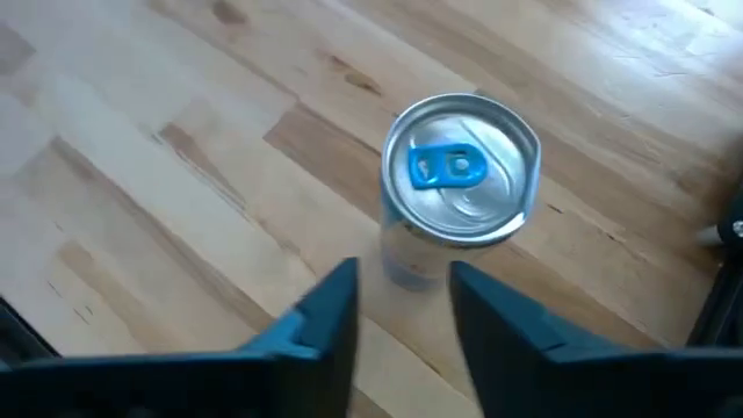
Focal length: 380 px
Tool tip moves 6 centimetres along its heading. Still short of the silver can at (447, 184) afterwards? No.
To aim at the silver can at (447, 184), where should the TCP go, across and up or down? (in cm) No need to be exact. 1 centimetre right and 2 centimetres up, then it's aligned.
